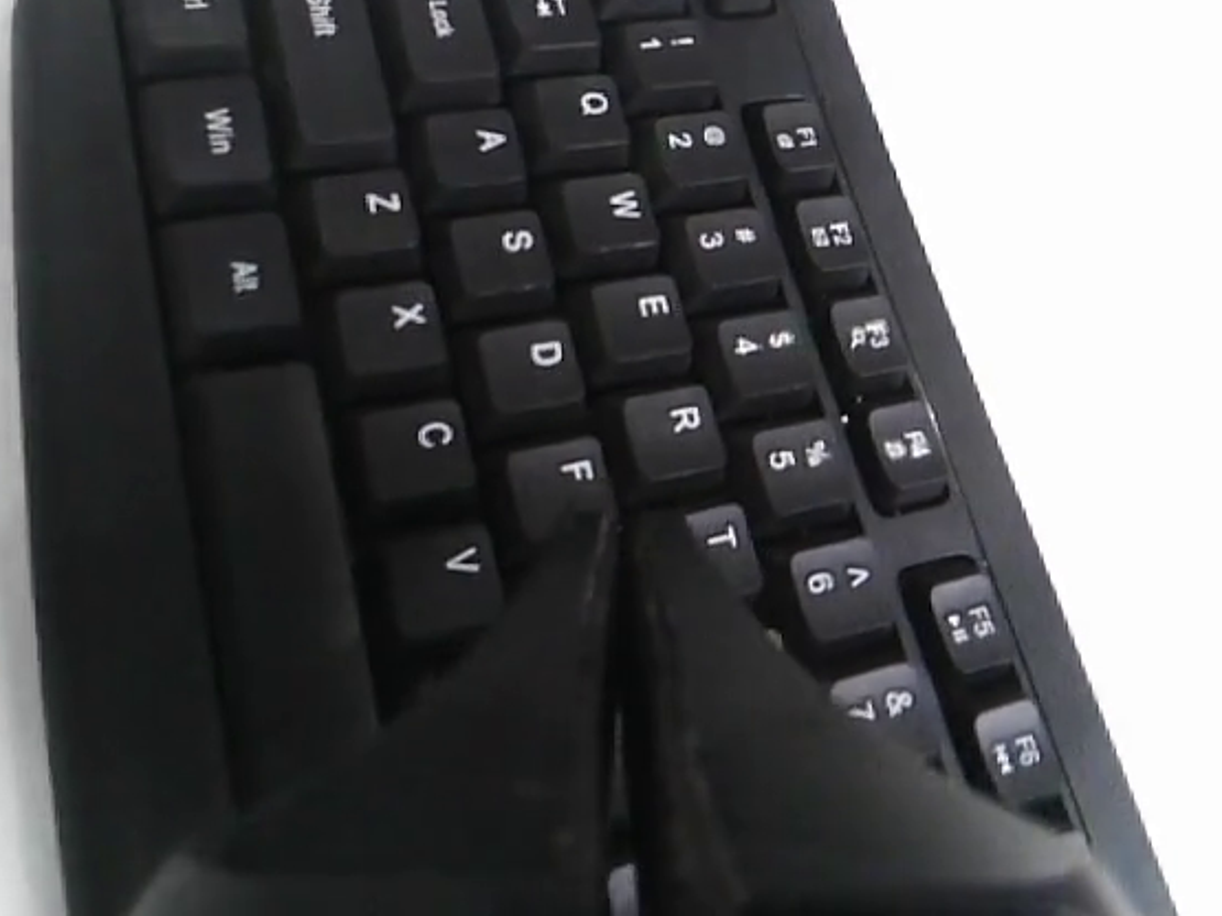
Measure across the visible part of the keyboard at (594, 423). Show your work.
Actual size: about 14.7 cm
Opposite edges: (27, 443), (982, 411)
Size in pixels = sqrt((982 - 27)^2 + (443 - 411)^2) = 956 px
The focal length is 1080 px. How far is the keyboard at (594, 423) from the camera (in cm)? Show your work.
Depth = focal length * actual size / size in pixels = 1080 * 14.7 / 956 = 16.6 cm
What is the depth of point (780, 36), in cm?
20.3
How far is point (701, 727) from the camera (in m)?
0.072
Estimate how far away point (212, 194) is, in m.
0.161
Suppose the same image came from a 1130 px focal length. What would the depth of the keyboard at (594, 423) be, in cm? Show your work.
Depth = focal length * actual size / size in pixels = 1130 * 14.7 / 956 = 17.4 cm
